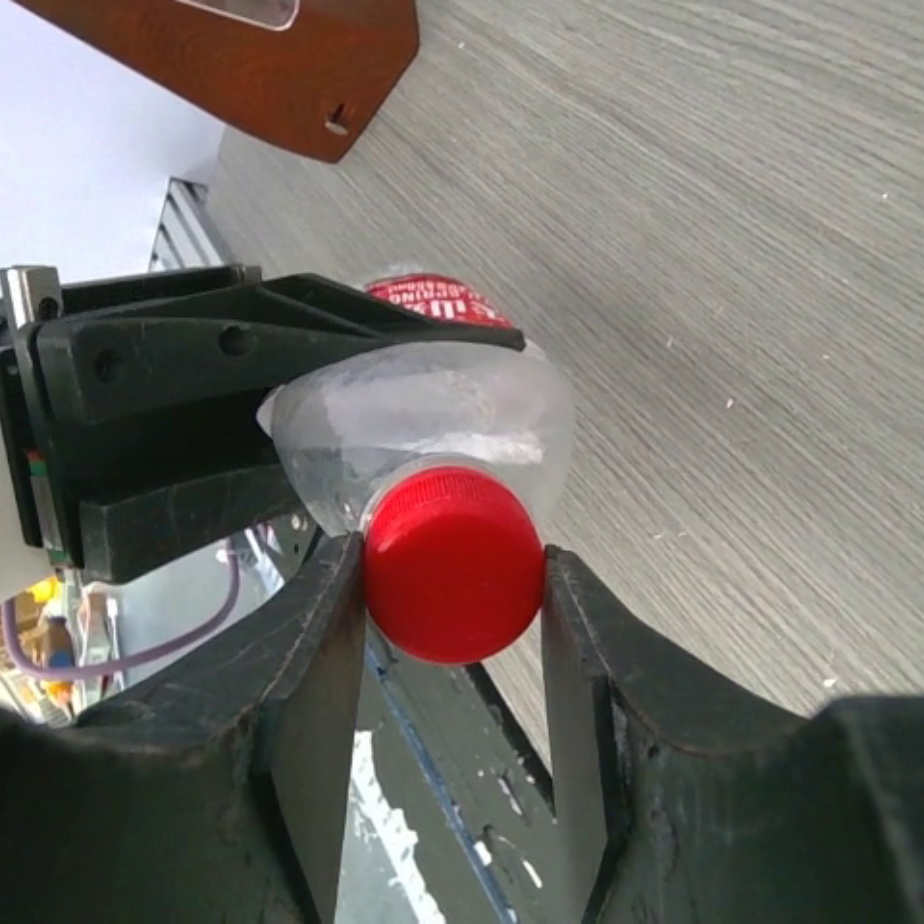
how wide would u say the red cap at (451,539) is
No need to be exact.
3 centimetres wide.
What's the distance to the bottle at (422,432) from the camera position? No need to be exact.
Estimated at 19 centimetres.
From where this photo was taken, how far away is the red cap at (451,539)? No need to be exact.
Maybe 13 centimetres.
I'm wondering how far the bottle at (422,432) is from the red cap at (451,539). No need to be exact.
roughly 6 centimetres
